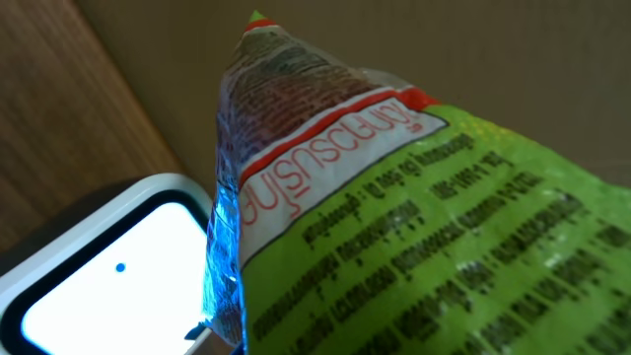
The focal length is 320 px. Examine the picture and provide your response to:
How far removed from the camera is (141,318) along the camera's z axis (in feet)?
0.477

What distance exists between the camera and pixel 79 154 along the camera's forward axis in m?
0.200

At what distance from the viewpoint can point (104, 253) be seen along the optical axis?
133mm

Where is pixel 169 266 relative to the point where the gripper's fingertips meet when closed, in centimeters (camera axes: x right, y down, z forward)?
(-6.9, 0.9, 5.9)

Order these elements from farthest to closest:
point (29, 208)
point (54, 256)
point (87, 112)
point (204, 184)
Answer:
point (204, 184) → point (87, 112) → point (29, 208) → point (54, 256)

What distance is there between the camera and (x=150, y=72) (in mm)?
227

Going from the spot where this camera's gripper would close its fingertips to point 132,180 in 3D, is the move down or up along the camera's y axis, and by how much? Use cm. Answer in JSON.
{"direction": "up", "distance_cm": 3.2}

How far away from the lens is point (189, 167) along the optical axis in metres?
0.269

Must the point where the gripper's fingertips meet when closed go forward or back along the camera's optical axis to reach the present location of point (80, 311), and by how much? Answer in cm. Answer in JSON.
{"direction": "forward", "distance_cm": 3.3}

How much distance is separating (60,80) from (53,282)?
0.449 ft

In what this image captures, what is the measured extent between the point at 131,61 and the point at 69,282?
0.539 ft

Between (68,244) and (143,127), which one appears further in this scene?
(143,127)

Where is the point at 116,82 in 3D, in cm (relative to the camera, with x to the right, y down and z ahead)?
(-14.0, -6.7, 22.7)

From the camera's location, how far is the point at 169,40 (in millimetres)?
209

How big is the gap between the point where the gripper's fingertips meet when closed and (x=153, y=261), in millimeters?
91

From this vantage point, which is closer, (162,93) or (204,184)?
(162,93)

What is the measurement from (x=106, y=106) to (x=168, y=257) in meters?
0.130

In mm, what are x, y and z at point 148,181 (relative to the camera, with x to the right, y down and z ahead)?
(-75, 2, 146)

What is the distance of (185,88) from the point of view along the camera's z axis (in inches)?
8.82

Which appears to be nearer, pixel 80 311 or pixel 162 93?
pixel 80 311

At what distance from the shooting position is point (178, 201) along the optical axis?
0.514 ft

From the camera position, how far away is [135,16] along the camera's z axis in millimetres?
206

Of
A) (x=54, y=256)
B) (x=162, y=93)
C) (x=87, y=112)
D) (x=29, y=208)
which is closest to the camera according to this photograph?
(x=54, y=256)

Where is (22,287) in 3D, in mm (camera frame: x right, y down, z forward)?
(-106, 40, 115)

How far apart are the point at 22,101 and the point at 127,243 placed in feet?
0.377

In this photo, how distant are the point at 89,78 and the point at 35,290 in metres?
0.149
